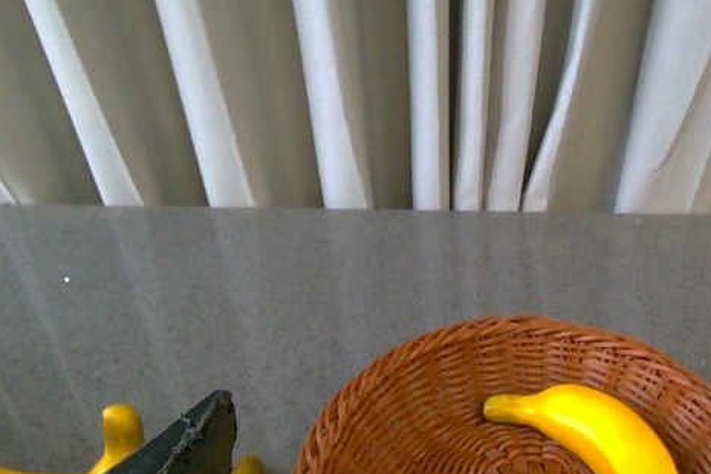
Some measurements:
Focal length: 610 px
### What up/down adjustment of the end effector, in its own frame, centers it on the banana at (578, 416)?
0.173 metres down

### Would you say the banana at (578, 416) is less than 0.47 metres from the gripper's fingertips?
yep

